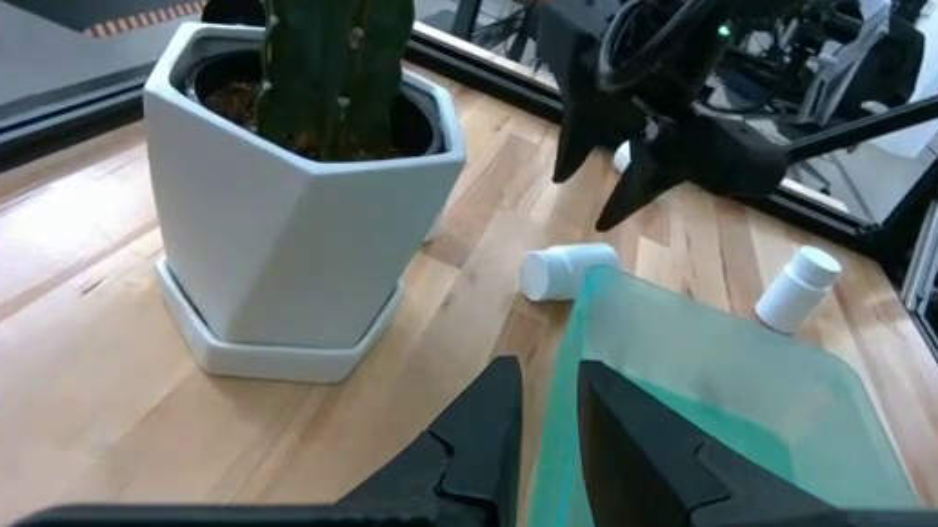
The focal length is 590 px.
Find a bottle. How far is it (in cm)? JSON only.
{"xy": [798, 289], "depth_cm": 48.5}
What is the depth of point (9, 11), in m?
2.417
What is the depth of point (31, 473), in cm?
23.2
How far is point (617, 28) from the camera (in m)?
0.281
